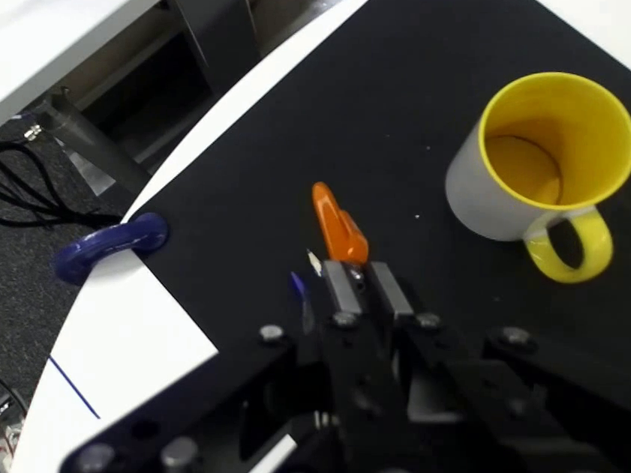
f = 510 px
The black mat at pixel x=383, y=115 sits 41 cm from the camera.
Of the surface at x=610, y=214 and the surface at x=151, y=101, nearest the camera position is the surface at x=610, y=214.
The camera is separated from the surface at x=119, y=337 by 39 cm.
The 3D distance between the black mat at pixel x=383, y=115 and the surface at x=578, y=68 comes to 15 cm.
